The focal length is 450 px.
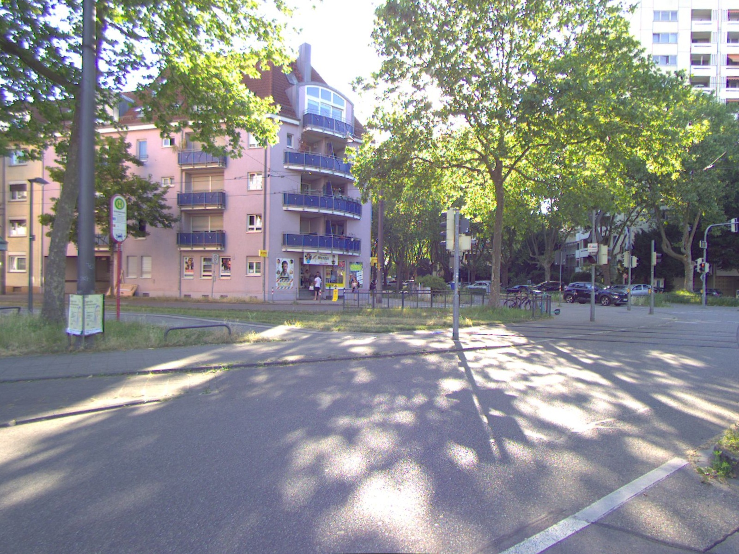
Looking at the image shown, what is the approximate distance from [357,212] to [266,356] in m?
27.6

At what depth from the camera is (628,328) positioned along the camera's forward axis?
1482 cm

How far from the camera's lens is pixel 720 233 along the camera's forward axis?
47.8m

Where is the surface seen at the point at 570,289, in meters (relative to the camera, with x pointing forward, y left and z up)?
(31.81, -14.28, -0.88)

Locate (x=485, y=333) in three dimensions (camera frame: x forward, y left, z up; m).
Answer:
(13.11, -3.38, -1.59)

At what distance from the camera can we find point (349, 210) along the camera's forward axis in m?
34.6

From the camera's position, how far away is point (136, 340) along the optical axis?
1098 cm

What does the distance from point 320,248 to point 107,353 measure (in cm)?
2354

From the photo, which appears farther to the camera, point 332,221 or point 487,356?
point 332,221

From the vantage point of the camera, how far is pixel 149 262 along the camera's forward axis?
111 ft

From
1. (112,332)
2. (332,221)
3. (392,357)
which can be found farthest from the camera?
(332,221)

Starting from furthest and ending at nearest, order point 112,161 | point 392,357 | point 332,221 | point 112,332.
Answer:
point 332,221, point 112,161, point 112,332, point 392,357

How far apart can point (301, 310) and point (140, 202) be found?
20.1 meters

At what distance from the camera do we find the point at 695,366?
826 cm

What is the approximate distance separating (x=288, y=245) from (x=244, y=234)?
305 cm

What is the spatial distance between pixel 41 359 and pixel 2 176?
3905 centimetres

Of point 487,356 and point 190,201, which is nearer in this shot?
point 487,356

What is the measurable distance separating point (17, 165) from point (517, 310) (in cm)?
4052

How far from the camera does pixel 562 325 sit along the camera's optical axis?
51.0 feet

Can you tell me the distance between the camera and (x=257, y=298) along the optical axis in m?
28.4

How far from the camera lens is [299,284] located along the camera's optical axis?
34.4 metres

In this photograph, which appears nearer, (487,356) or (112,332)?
(487,356)

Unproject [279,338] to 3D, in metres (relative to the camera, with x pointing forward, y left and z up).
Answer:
(12.14, 2.37, -1.57)
